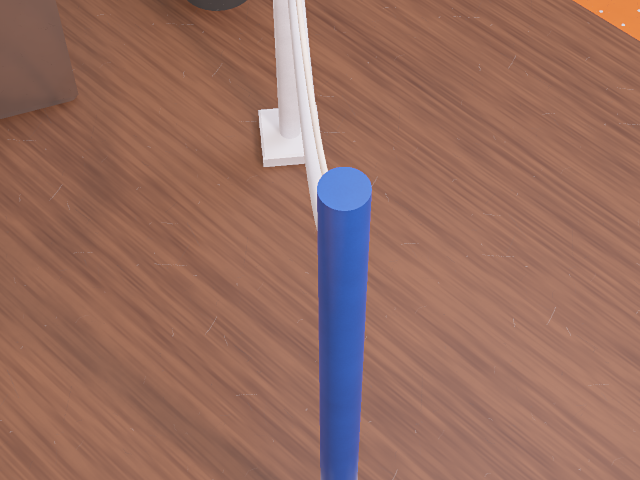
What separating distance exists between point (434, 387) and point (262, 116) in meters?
0.30

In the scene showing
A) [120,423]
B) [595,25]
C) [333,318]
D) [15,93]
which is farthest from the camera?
[595,25]

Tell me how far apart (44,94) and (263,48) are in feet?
0.70

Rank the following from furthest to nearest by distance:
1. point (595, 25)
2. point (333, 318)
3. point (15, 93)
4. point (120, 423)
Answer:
point (595, 25)
point (15, 93)
point (120, 423)
point (333, 318)

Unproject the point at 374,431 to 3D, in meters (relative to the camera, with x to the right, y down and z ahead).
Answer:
(0.042, 0.149, 0.964)

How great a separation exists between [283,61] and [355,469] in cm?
38.2

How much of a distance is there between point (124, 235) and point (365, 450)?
0.940 feet

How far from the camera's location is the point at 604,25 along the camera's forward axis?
47.42 inches

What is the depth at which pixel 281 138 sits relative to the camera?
1.11 meters

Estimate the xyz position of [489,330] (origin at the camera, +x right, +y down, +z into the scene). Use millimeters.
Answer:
(139, 74, 1014)

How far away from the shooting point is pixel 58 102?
3.764 ft

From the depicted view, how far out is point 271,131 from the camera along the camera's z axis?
1.11 metres

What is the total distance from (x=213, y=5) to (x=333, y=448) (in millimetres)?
595

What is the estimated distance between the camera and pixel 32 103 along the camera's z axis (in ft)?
3.72

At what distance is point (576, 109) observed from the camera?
1.15 metres

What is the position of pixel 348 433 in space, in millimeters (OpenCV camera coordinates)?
(17, 114, 731)

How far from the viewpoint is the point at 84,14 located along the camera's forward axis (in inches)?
47.88

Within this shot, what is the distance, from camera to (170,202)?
108.8 centimetres

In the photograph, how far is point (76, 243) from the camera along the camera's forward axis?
1064mm

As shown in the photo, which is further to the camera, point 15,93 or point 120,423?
point 15,93

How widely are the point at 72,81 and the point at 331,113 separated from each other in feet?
0.78

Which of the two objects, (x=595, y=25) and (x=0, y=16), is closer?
(x=0, y=16)
